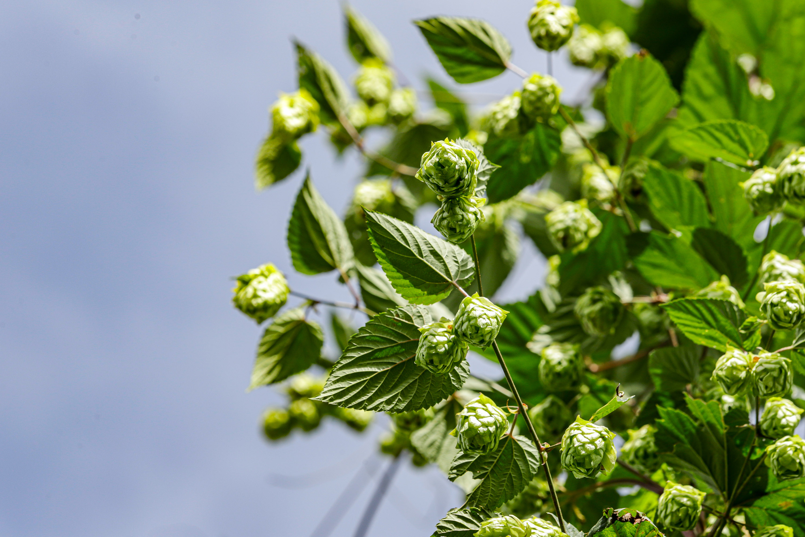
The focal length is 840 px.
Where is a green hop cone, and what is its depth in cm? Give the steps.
Position in the image: (588, 449)
Edge pixels: (573, 422), (600, 474)
Apparent size = √((600 - 573)² + (474 - 422)²) = 59 px
Real size ≈ 2.4 cm
Distance from the camera = focal length · real size / apparent size = 840 · 2.4 / 59 = 34.2 cm
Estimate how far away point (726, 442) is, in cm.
39.5
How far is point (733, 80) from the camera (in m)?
0.55
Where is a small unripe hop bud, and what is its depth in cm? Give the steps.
Position in the image: (261, 292)
Edge pixels: (241, 311), (282, 273)
Apparent size = √((282 - 241)² + (311 - 273)²) = 56 px
Real size ≈ 3.1 cm
Distance from the camera = focal length · real size / apparent size = 840 · 3.1 / 56 = 46.5 cm
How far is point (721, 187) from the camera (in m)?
0.50
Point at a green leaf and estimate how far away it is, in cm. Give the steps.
Position in the image: (388, 367)
Edge pixels: (327, 380), (465, 360)
Apparent size = √((465 - 327)² + (380 - 360)²) = 139 px
Real size ≈ 6.0 cm
Distance from the camera = focal length · real size / apparent size = 840 · 6.0 / 139 = 36.3 cm
